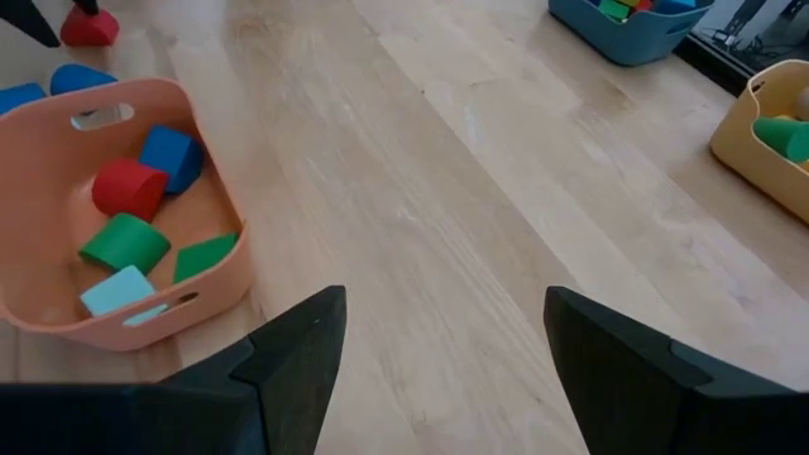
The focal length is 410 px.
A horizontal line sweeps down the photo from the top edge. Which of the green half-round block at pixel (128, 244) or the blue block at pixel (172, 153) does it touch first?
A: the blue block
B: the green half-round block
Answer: A
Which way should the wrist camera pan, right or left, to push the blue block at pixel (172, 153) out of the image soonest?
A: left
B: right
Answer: B
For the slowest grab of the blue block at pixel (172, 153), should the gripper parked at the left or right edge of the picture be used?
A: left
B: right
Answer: B
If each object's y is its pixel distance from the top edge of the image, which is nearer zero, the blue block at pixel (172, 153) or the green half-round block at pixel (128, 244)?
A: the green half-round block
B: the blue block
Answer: B
